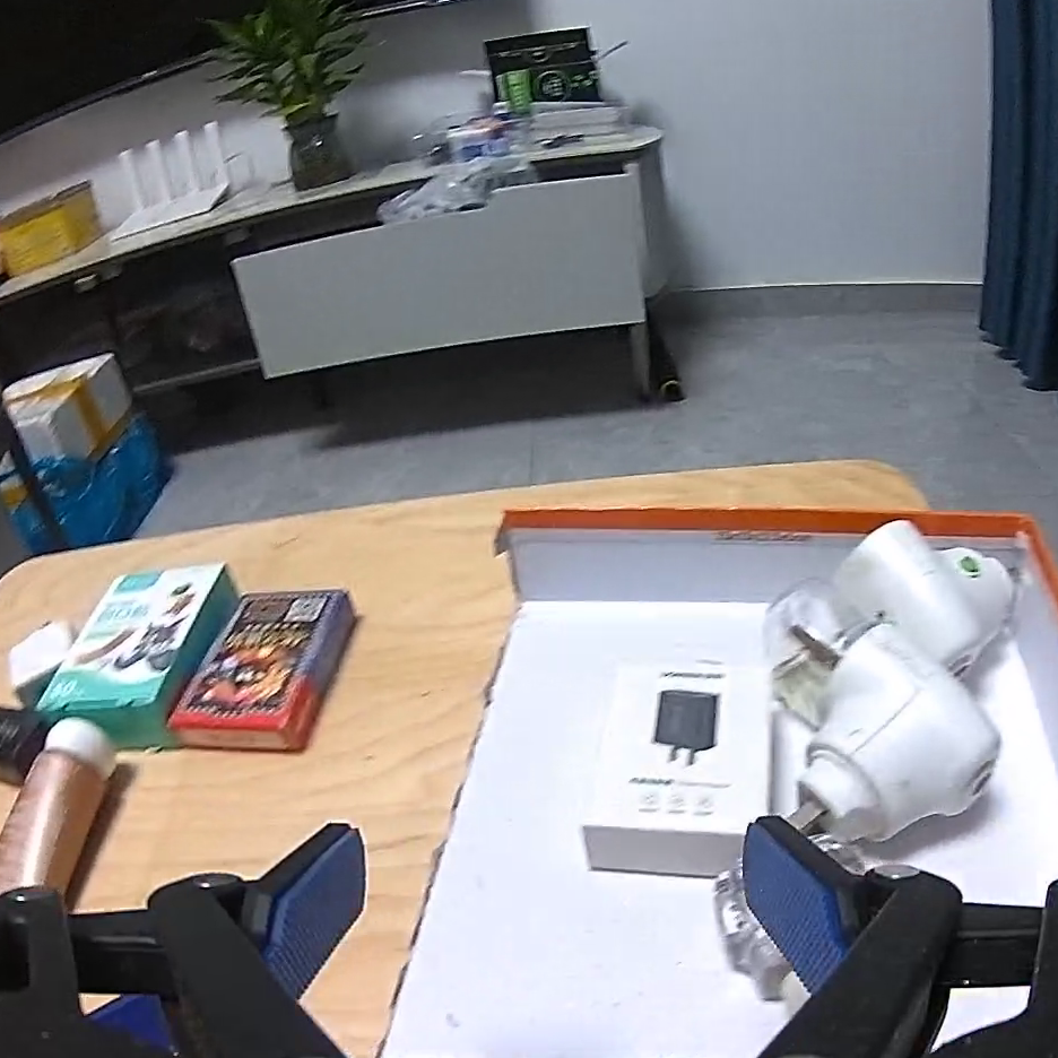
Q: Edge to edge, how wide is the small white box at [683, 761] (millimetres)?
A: 54
